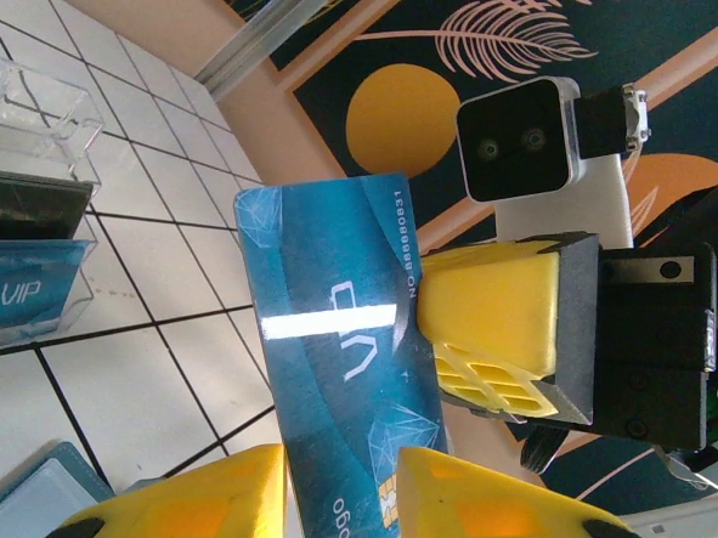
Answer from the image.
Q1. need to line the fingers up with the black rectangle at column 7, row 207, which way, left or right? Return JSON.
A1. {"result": "left"}

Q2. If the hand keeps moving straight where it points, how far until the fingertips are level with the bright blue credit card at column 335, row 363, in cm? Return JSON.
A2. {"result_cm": 1.5}

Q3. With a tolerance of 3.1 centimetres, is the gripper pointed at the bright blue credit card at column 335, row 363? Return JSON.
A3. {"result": true}

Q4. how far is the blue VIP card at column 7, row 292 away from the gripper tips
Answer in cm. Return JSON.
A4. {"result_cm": 21.4}

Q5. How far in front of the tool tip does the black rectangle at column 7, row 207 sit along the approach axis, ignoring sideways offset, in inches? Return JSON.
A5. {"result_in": 5.6}

